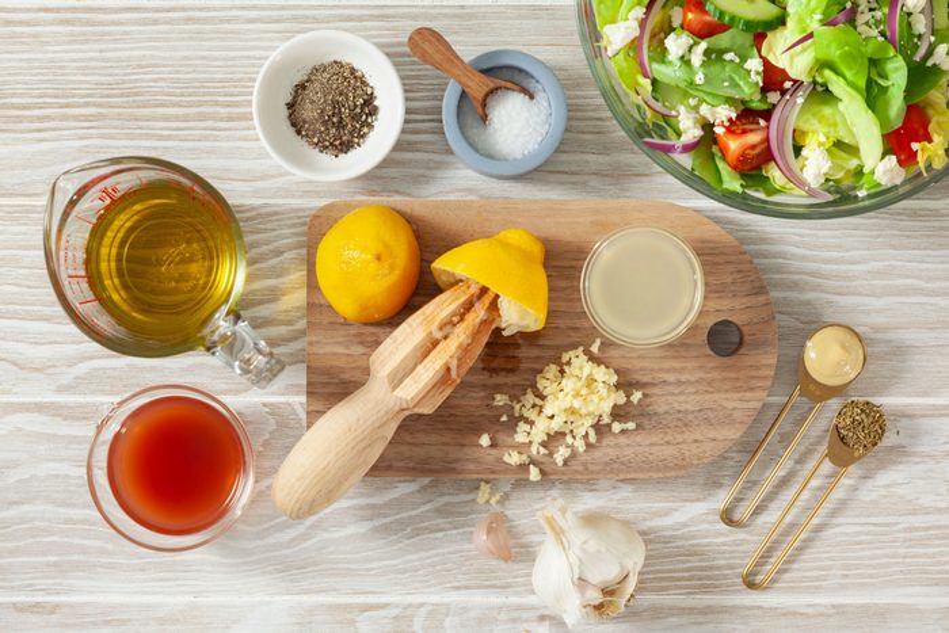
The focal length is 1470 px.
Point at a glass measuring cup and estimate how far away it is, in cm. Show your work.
Position in the image: (152, 263)
Opposite edges: (60, 176), (271, 377)
Apparent size = √((271 - 60)² + (377 - 176)²) = 291 px
Actual size ≈ 15.8 cm
Distance from the camera = focal length × actual size / apparent size = 1470 × 15.8 / 291 = 79.8 cm
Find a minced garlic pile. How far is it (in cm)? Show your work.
Position in the image: (566, 408)
Opposite edges: (502, 458), (614, 372)
Apparent size = √((614 - 502)² + (458 - 372)²) = 141 px
Actual size ≈ 7.9 cm
Distance from the camera = focal length × actual size / apparent size = 1470 × 7.9 / 141 = 82.4 cm
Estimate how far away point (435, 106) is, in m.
0.837
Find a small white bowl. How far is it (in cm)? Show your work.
Position in the image: (296, 71)
Opposite edges: (255, 86), (401, 125)
Apparent size = √((401 - 255)² + (125 - 86)²) = 151 px
Actual size ≈ 8.4 cm
Distance from the camera = focal length × actual size / apparent size = 1470 × 8.4 / 151 = 81.8 cm
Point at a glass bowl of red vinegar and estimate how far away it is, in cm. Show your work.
Position in the image: (170, 468)
Opposite edges: (87, 462), (252, 473)
Apparent size = √((252 - 87)² + (473 - 462)²) = 165 px
Actual size ≈ 9.3 cm
Distance from the camera = focal length × actual size / apparent size = 1470 × 9.3 / 165 = 82.9 cm
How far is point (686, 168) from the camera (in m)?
0.763
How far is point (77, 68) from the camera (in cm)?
84.1
